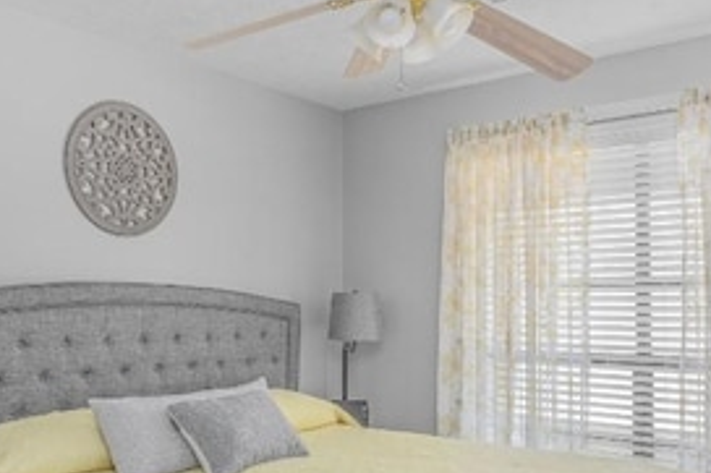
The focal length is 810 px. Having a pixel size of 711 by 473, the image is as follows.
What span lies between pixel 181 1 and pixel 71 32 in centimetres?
56

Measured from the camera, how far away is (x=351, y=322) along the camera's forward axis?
171 inches

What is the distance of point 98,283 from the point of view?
3368 mm

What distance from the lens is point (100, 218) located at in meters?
3.43

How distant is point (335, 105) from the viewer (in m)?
4.82

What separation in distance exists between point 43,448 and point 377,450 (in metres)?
1.28

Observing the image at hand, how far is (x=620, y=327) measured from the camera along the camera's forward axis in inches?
150

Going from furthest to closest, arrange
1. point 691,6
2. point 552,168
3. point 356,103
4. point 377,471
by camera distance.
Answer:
point 356,103, point 552,168, point 691,6, point 377,471

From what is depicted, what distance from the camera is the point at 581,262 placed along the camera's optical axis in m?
3.94

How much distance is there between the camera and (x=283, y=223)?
14.6 feet

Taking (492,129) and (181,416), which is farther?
(492,129)

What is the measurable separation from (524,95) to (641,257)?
3.36 feet

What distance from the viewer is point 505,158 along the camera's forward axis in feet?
13.8

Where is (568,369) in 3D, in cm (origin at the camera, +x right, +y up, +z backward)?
(102, -66, -392)

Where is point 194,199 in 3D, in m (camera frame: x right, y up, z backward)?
(-0.79, 0.17, -3.91)

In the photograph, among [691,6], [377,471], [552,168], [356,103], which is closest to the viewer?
[377,471]

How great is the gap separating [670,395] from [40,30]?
3114 mm

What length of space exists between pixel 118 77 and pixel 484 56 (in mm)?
1694

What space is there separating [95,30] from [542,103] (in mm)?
2146

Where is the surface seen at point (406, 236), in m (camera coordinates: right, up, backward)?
(0.27, -0.02, -4.59)

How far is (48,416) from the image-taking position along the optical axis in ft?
9.22

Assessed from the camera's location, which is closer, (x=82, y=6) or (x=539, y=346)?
(x=82, y=6)
